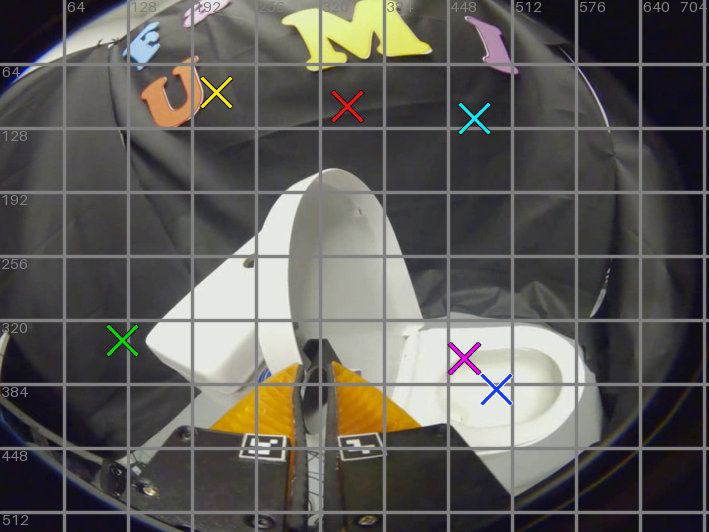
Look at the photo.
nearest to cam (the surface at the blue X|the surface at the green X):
the surface at the blue X
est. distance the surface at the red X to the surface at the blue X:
95.1 centimetres
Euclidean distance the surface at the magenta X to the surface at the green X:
126.0 centimetres
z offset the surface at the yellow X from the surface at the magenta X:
18.6 centimetres
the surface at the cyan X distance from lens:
62.7 centimetres
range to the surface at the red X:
65.9 centimetres
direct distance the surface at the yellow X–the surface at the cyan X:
90.9 centimetres
